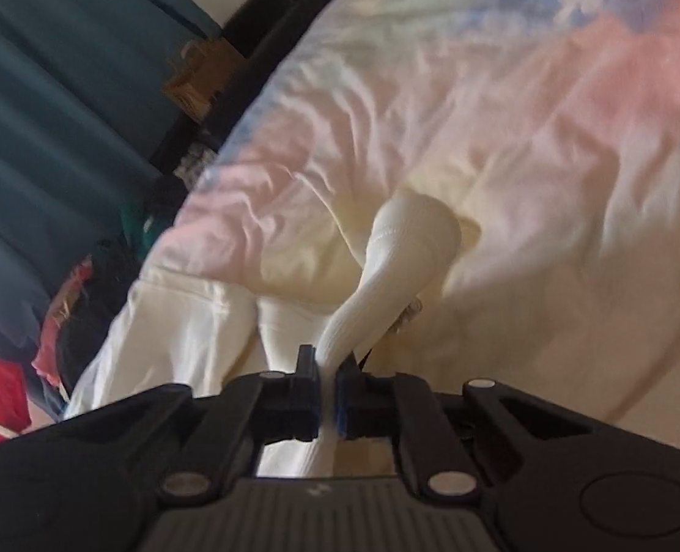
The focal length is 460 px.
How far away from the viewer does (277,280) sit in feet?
1.260

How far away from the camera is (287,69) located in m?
0.679

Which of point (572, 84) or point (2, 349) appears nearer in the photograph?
point (572, 84)

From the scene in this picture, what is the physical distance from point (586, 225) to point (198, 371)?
331 mm

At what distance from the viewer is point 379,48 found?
495 millimetres

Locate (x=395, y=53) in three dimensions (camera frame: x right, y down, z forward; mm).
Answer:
(65, -248, 461)

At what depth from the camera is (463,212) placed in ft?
0.910

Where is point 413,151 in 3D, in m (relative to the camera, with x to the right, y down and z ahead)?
(0.060, -0.100, 0.351)

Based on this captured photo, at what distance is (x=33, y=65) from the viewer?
3.793ft

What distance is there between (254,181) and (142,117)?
1185 mm

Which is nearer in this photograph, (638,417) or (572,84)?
(638,417)

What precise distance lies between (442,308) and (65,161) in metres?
1.489

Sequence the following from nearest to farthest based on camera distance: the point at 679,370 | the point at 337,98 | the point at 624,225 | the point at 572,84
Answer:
1. the point at 679,370
2. the point at 624,225
3. the point at 572,84
4. the point at 337,98

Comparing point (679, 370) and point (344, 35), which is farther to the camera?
point (344, 35)

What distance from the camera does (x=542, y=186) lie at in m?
0.230

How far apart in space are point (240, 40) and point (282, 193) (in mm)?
1261

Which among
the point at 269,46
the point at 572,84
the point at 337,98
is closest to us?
the point at 572,84

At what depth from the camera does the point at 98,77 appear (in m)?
1.316

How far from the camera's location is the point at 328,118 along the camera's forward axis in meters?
0.483

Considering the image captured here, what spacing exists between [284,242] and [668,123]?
32.1 centimetres

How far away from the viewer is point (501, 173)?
262 mm

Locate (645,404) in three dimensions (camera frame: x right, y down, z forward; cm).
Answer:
(11.7, 5.1, 14.0)

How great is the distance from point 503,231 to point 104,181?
4.846 feet
